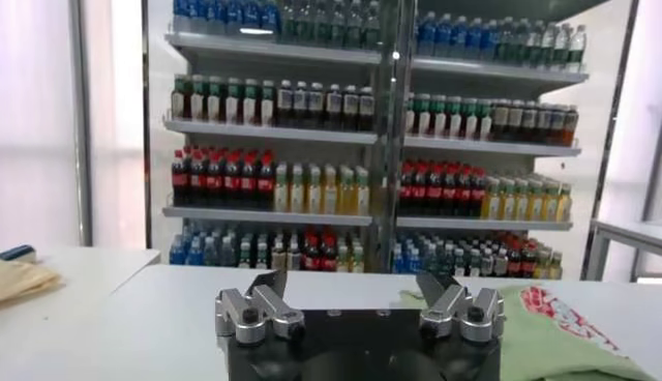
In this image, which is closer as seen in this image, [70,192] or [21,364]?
[21,364]

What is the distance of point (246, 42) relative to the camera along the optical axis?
1.349 m

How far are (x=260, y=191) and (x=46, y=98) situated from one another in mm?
1345

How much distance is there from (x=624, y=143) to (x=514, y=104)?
3.974 ft

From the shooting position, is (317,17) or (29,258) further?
(317,17)

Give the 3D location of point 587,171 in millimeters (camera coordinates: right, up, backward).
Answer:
(1198, 107, -1593)

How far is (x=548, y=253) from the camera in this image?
5.260ft

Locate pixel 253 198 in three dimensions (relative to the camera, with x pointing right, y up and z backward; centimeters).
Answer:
(-34.6, -1.9, -146.2)

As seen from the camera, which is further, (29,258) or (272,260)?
(272,260)

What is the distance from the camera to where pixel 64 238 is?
1.903 m

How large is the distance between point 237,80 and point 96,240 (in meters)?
1.419

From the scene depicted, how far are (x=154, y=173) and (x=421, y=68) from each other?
1229mm

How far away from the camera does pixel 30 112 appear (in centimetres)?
174.9

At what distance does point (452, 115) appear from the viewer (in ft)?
5.002

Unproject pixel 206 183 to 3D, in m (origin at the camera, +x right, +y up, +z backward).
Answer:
(-0.532, 0.042, -1.409)

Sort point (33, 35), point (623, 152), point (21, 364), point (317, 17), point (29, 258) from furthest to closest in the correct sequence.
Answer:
point (623, 152), point (33, 35), point (317, 17), point (29, 258), point (21, 364)

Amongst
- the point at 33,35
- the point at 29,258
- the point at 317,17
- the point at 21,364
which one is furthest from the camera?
the point at 33,35

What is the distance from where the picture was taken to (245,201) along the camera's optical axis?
1.460m

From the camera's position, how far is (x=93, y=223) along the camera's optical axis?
2.002 metres

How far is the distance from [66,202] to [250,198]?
121.1 cm

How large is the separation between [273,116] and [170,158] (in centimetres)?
51.0

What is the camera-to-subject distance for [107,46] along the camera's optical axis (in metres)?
1.884

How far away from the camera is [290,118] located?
144.6cm
